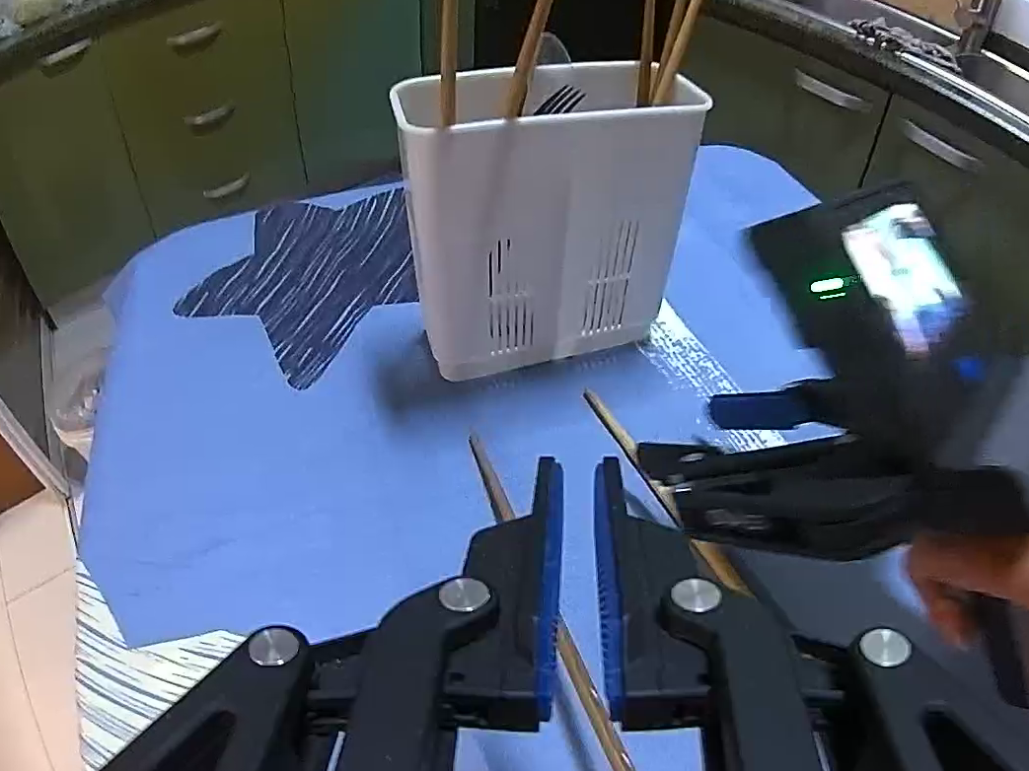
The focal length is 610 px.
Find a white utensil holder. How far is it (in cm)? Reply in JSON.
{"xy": [551, 234], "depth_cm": 28.7}
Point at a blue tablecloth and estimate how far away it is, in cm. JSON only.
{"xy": [265, 490], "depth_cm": 27.7}
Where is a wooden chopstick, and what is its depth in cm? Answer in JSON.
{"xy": [581, 679], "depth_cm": 22.5}
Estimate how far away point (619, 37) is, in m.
1.038
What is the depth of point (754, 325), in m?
0.394
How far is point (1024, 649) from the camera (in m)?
0.148
